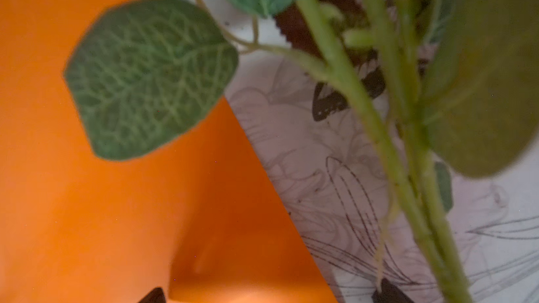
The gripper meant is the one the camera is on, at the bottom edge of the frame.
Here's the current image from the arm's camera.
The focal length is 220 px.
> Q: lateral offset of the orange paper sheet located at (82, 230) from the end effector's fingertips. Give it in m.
0.086 m left
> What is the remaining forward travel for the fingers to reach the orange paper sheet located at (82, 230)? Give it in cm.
1.9 cm
